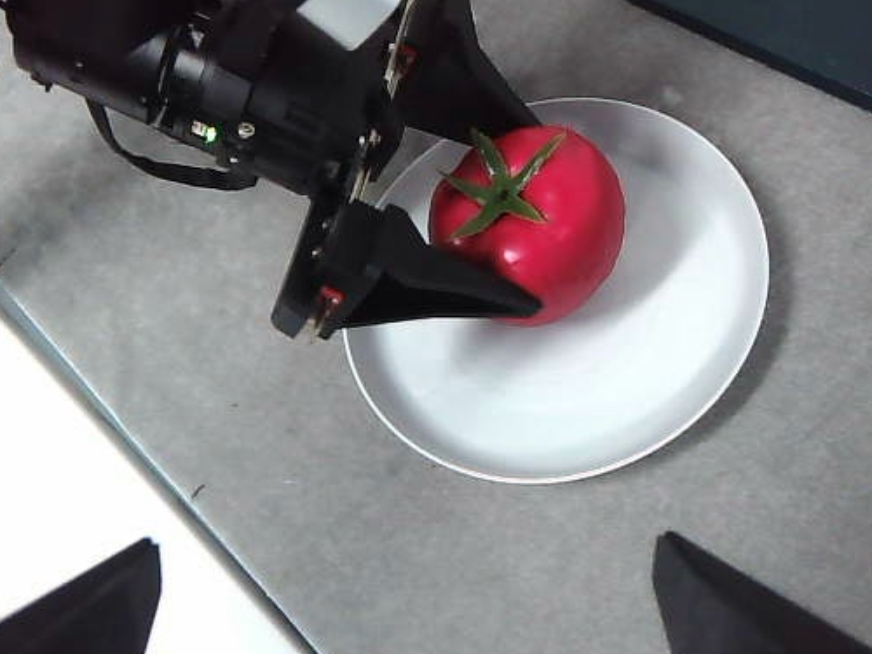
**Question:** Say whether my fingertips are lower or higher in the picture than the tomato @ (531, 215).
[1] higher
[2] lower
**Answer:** 2

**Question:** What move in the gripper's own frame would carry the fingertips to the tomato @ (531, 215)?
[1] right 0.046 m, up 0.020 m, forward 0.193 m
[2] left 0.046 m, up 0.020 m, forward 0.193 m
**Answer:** 1

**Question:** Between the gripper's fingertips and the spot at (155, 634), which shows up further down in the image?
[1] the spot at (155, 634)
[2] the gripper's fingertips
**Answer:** 1

